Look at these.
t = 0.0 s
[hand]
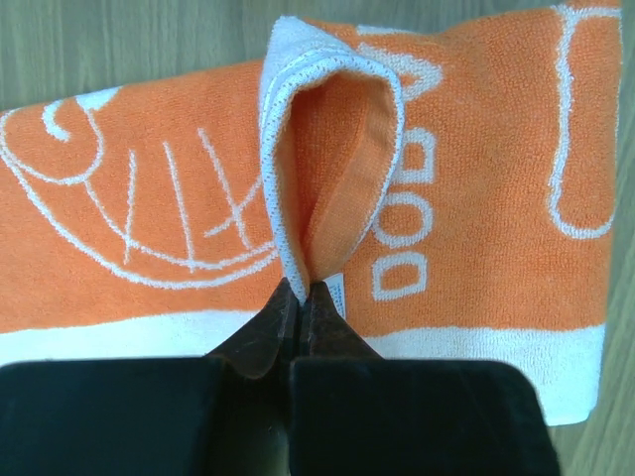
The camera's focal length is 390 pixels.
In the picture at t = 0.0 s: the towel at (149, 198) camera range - 207 millimetres
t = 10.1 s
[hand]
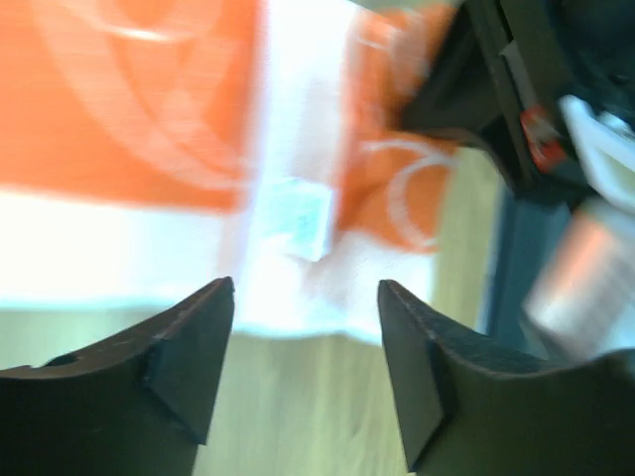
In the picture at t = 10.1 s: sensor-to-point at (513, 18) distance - 127 millimetres
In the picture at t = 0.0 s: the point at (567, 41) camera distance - 149 millimetres
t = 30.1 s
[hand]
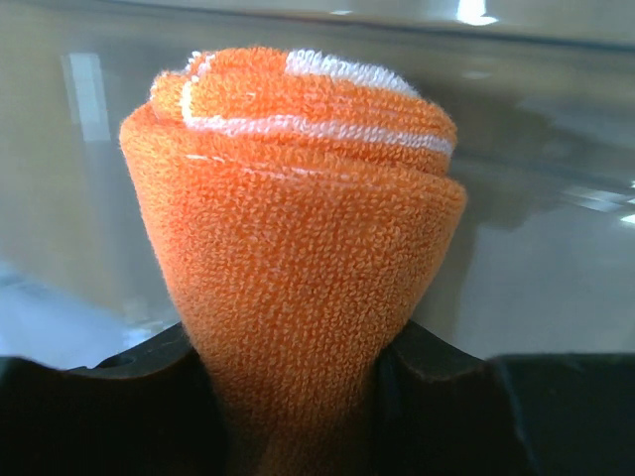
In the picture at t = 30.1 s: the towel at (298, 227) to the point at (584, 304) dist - 153 millimetres
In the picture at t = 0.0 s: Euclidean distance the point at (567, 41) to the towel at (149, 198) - 204 millimetres
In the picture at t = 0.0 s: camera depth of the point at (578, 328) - 176 millimetres
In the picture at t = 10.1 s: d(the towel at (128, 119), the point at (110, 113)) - 8 millimetres
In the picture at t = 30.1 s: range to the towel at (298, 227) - 69 millimetres
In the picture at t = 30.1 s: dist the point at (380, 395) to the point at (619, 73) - 132 millimetres
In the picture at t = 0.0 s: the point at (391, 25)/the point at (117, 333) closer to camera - the point at (391, 25)
